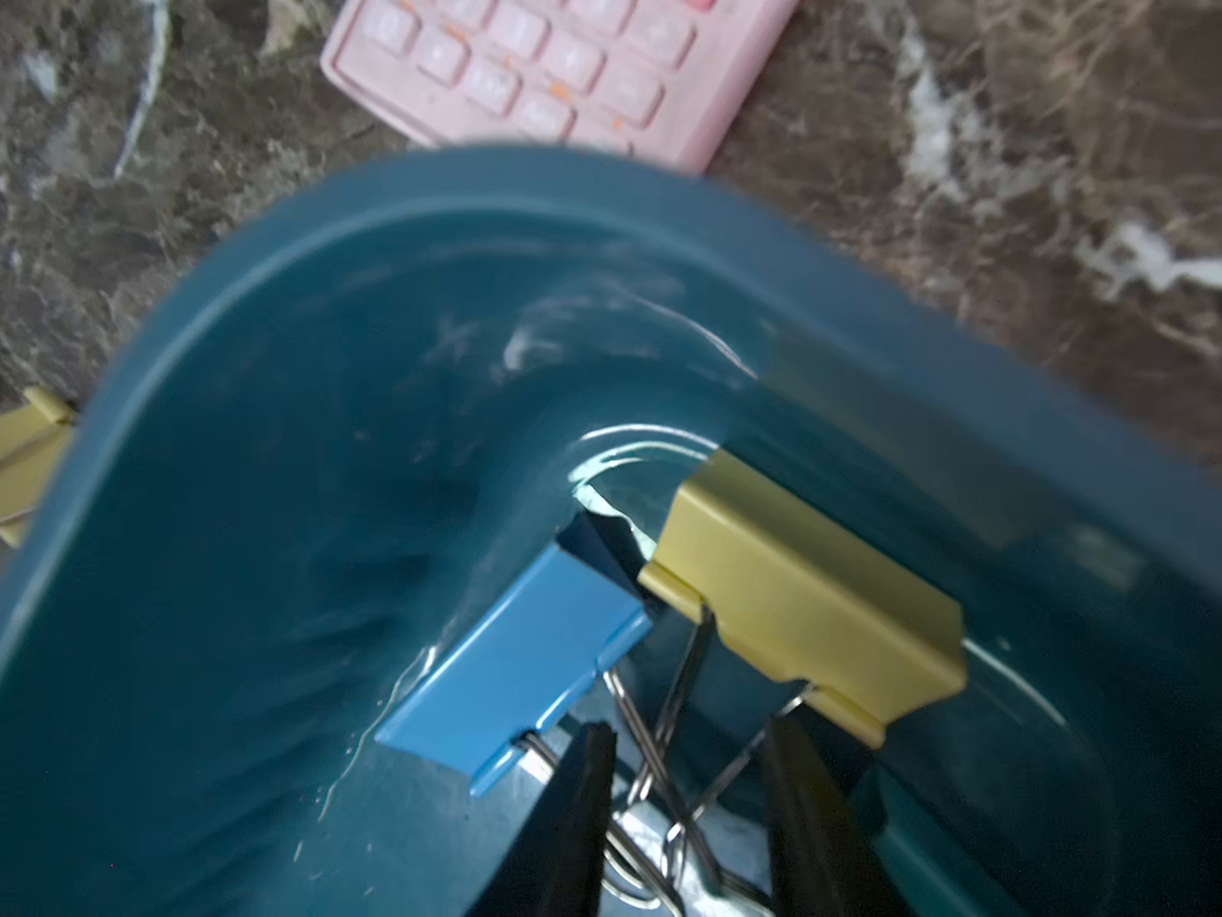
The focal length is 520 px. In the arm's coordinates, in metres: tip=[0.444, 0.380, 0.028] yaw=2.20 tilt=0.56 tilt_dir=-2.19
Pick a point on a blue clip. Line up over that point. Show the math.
Blue clip: pixel (570, 619)
Spot straight below the gripper: (688, 734)
Error right in the picture ≈ -0.019 m
Error up in the picture ≈ 0.023 m
Picture right, in the arm's axes = (cos(yaw), sin(yaw)) = (cos(2.20), sin(2.20)) = (-0.589, 0.808)
Picture up, in the arm's axes = (-sin(yaw), cos(yaw)) = (-0.808, -0.589)
Move = error right × picture right + error up × picture up = -0.019 × (-0.589, 0.808) + 0.023 × (-0.808, -0.589) = (-0.007, -0.029) m
Goal = tip + move = (0.444, 0.380) + (-0.007, -0.029) = (0.437, 0.351) m
Distance to move = √((-0.007)² + (-0.029)²) = 0.030 m
Already lined up (within 0.02 m)? 0.030 ≥ 0.02, so no
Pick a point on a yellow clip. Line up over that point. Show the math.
Yellow clip: pixel (824, 613)
Spot straight below the gripper: (688, 734)
Error right in the picture ≈ 0.026 m
Error up in the picture ≈ 0.027 m
Picture right, in the arm's axes = (cos(yaw), sin(yaw)) = (cos(2.20), sin(2.20)) = (-0.589, 0.808)
Picture up, in the arm's axes = (-sin(yaw), cos(yaw)) = (-0.808, -0.589)
Move = error right × picture right + error up × picture up = 0.026 × (-0.589, 0.808) + 0.027 × (-0.808, -0.589) = (-0.037, 0.005) m
Goal = tip + move = (0.444, 0.380) + (-0.037, 0.005) = (0.407, 0.385) m
Distance to move = √((-0.037)² + 0.005²) = 0.037 m
Already lined up (within 0.02 m)? 0.037 ≥ 0.02, so no
